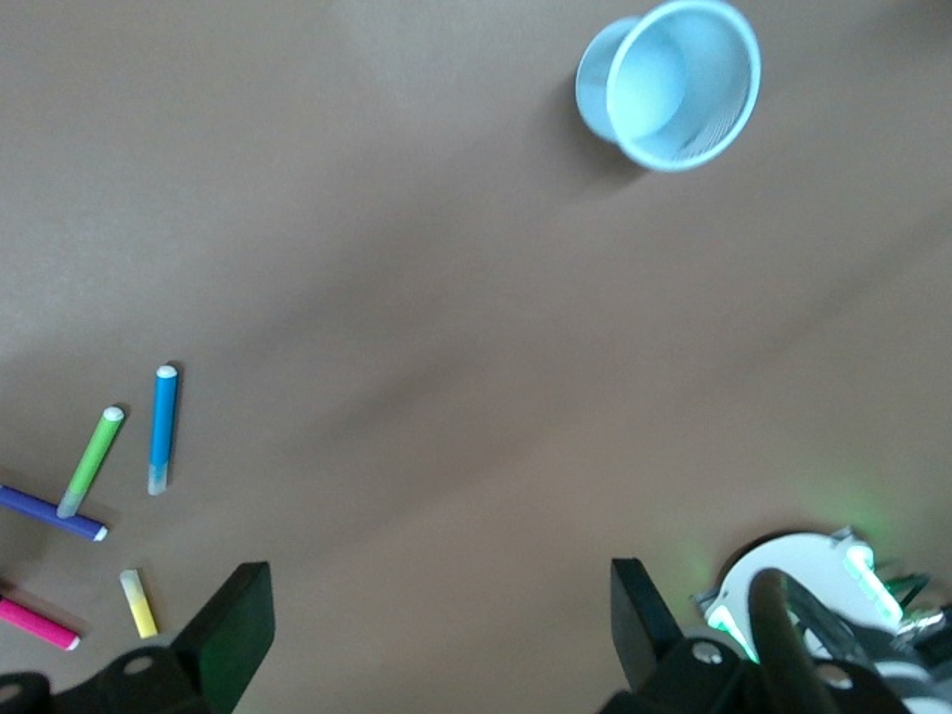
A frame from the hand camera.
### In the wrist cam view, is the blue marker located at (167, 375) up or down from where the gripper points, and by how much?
up: 10mm

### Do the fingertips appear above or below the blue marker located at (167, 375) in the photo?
below

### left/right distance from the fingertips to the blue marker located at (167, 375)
left: 247mm

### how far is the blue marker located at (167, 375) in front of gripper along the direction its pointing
319mm

